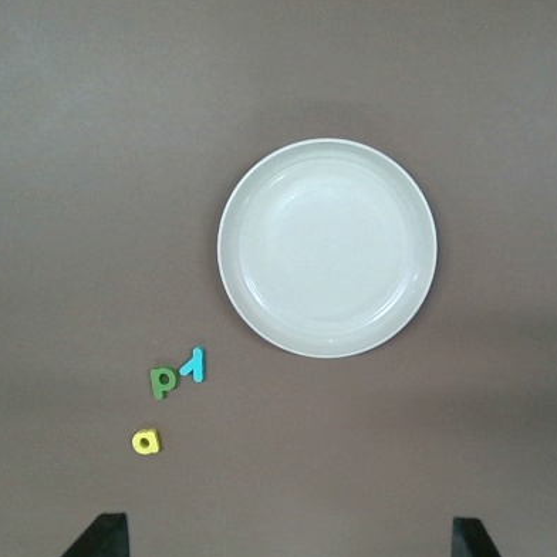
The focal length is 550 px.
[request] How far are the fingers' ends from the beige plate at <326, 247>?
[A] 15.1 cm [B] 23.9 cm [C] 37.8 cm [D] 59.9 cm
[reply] [C] 37.8 cm
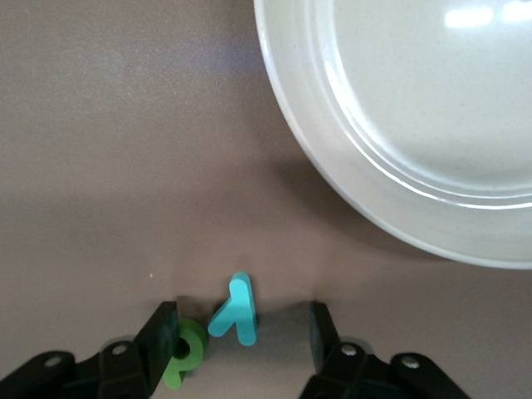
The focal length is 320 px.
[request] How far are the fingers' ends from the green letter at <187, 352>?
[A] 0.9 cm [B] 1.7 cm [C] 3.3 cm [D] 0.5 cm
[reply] [C] 3.3 cm
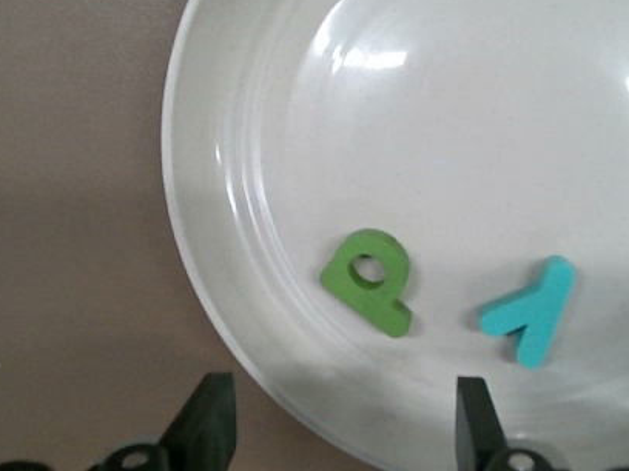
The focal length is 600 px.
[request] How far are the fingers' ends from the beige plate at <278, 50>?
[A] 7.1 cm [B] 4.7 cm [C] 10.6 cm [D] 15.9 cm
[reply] [C] 10.6 cm
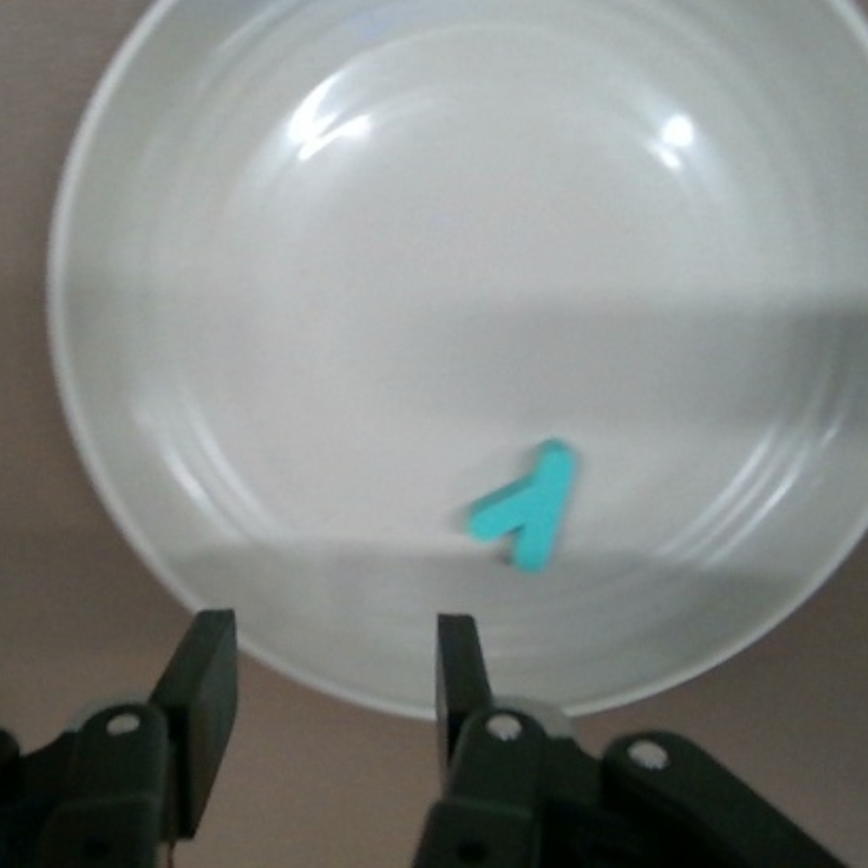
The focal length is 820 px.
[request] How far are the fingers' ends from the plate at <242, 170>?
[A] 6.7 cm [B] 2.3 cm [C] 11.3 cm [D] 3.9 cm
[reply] [C] 11.3 cm
